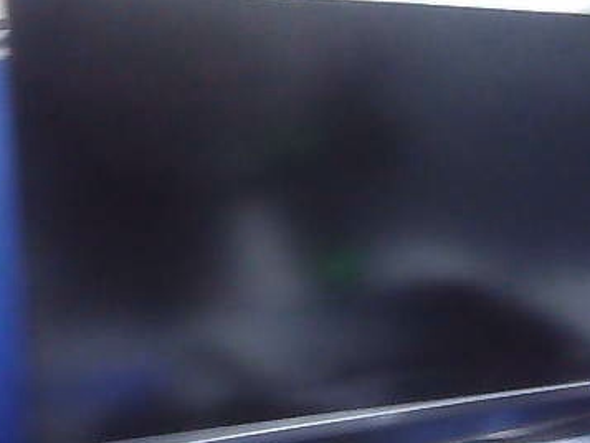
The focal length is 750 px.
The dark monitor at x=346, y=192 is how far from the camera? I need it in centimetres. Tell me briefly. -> 60.1 cm from the camera.
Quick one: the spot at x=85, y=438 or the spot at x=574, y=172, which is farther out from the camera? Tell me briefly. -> The farther one is the spot at x=574, y=172.
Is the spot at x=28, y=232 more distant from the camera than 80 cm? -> no
